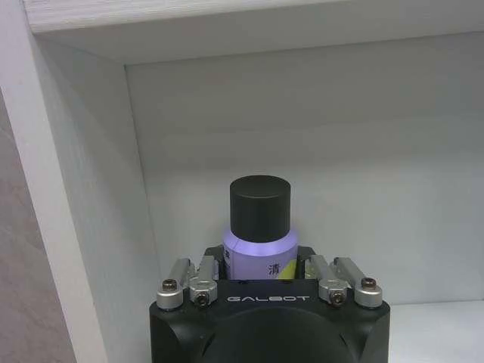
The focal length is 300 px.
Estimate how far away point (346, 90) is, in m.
0.21
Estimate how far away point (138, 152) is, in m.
0.22
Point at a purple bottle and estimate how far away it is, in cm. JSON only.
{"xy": [259, 242], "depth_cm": 16.9}
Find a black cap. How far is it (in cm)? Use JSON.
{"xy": [259, 197], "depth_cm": 16.3}
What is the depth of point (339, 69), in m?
0.21
